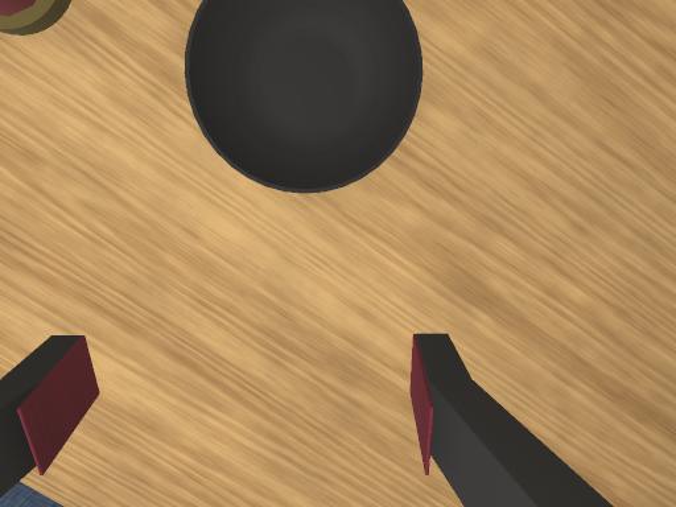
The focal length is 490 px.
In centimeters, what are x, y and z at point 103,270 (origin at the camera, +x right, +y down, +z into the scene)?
(-18.8, 1.3, 39.2)

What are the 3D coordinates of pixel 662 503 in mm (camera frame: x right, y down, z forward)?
(289, 223, 435)

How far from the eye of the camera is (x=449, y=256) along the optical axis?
39.2 centimetres

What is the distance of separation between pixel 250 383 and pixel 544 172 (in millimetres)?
293

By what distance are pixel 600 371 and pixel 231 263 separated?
1.048ft

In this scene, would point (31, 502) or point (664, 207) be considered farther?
point (31, 502)

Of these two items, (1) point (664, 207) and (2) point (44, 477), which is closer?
(1) point (664, 207)

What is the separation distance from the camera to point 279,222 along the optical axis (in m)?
0.386

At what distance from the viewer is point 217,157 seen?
1.234ft

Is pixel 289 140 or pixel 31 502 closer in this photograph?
pixel 289 140

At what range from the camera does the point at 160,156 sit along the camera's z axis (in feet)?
1.232

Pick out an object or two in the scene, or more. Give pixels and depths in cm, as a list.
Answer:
- bowl (304, 86): 36.3 cm

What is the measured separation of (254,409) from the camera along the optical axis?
1.364 ft

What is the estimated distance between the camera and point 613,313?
0.402 metres

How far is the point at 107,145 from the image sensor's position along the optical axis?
0.374 meters

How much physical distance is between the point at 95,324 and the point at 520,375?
1.166 ft

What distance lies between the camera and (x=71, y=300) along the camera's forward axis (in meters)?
0.397

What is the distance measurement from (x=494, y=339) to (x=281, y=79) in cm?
26.7
